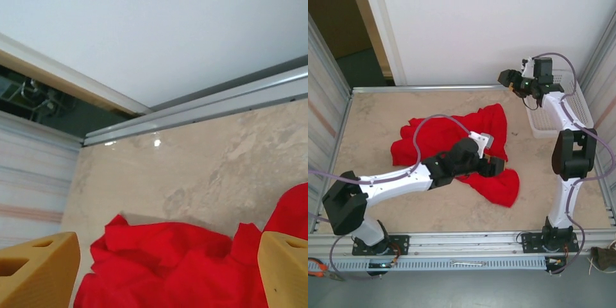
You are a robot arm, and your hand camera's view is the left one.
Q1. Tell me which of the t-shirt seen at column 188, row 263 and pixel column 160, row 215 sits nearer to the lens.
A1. the t-shirt seen at column 188, row 263

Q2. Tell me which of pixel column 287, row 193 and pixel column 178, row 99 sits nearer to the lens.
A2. pixel column 287, row 193

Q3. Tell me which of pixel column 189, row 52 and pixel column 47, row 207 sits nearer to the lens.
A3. pixel column 189, row 52

